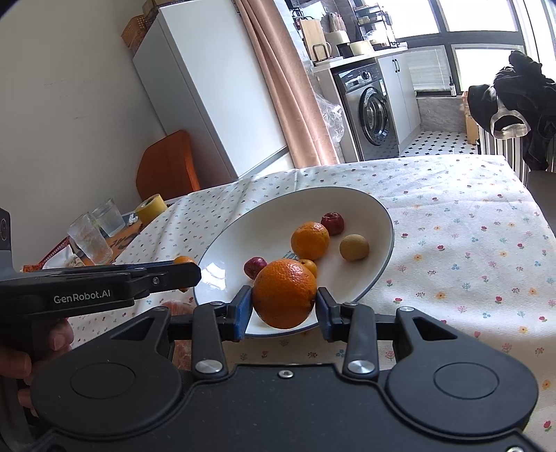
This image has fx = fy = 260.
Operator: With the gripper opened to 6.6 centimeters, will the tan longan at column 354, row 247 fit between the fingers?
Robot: Yes.
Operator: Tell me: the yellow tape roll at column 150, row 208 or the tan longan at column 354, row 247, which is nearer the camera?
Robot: The tan longan.
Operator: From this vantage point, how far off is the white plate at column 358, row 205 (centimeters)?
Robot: Approx. 27.5 centimeters.
